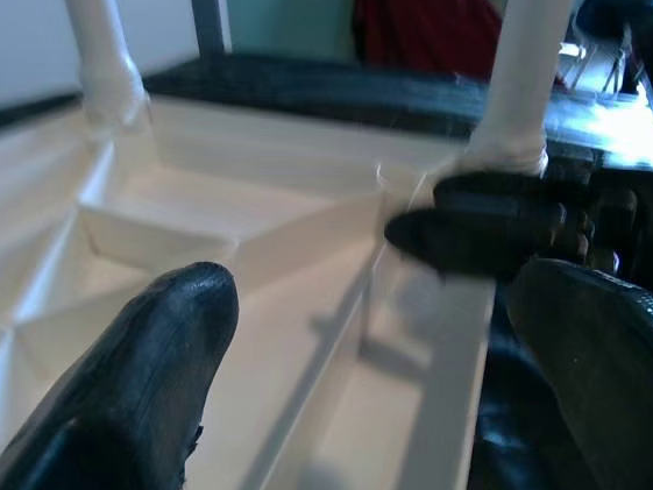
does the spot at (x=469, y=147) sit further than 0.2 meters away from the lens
yes
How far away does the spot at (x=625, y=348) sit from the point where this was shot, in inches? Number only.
2.7
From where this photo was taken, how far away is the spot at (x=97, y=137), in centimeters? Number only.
33.8
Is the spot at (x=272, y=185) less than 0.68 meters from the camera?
yes
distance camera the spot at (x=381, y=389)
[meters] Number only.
0.184
